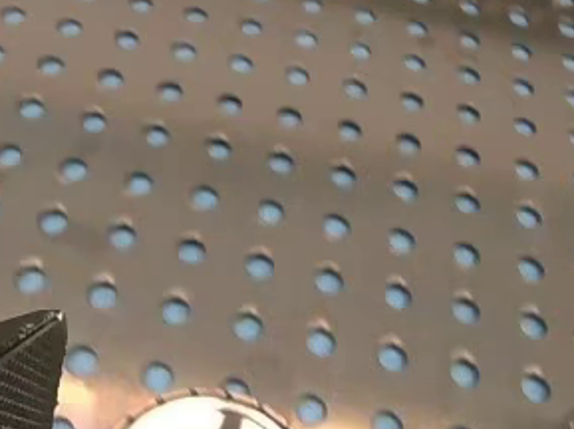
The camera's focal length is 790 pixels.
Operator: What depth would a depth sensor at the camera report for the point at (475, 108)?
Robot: 265 mm
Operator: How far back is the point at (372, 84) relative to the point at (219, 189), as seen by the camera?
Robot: 37 mm
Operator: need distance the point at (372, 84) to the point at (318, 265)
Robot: 74 mm
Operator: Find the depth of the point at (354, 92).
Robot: 261 mm
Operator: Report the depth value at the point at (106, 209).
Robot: 212 mm
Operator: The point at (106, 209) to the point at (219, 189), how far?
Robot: 33 mm
